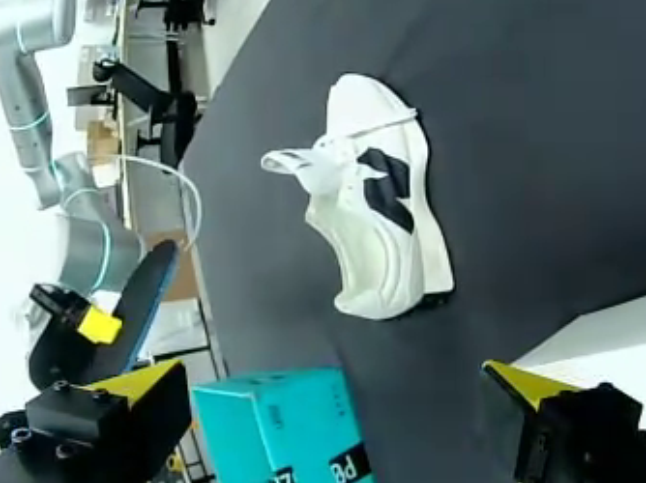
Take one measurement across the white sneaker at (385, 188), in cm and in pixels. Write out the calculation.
Physical size ≈ 14.2 cm
Endpoints: (311, 227), (426, 167)
Size in the image = √((426 − 311)² + (227 − 167)²) = 130 px
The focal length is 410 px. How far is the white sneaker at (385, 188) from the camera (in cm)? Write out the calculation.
Distance from the camera = focal length × physical size ÷ size in the image = 410 × 14.2 ÷ 130 = 44.8 cm
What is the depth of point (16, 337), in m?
2.367
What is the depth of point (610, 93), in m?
0.272
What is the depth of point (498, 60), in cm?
35.9
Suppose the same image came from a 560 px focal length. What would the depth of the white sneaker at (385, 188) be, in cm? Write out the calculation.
Distance from the camera = focal length × physical size ÷ size in the image = 560 × 14.2 ÷ 130 = 61.2 cm
